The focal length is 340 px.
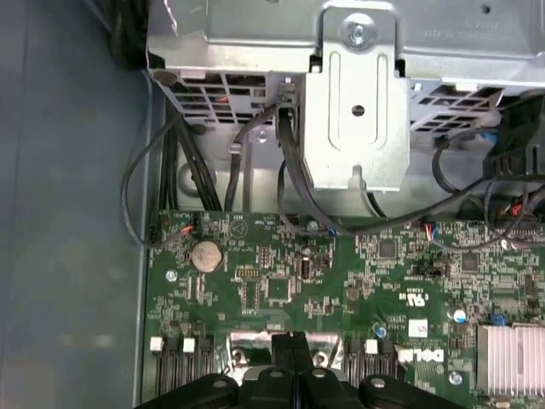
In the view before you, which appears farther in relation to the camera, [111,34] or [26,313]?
[111,34]

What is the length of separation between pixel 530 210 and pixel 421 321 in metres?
0.106

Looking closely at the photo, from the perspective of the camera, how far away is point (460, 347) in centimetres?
22.8

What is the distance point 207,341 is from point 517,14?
0.778ft

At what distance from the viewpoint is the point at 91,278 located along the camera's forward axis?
6.19 inches

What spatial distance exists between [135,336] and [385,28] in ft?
0.739

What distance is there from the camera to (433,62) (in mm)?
156

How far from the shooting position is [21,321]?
10.8 centimetres

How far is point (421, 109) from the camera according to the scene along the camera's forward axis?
195 millimetres

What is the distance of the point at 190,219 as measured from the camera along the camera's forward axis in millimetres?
213

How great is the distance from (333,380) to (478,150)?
223 mm

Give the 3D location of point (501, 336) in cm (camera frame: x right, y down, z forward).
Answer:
(15.2, 8.5, 22.1)

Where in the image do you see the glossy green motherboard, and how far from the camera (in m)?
(272, 281), 0.229 m

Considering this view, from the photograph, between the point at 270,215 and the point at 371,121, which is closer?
the point at 371,121

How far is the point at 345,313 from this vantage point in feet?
0.750

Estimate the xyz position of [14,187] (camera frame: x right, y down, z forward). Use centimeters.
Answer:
(-7.7, -0.6, 10.1)

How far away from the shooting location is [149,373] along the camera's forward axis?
222 mm

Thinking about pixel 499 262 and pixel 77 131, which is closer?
pixel 77 131
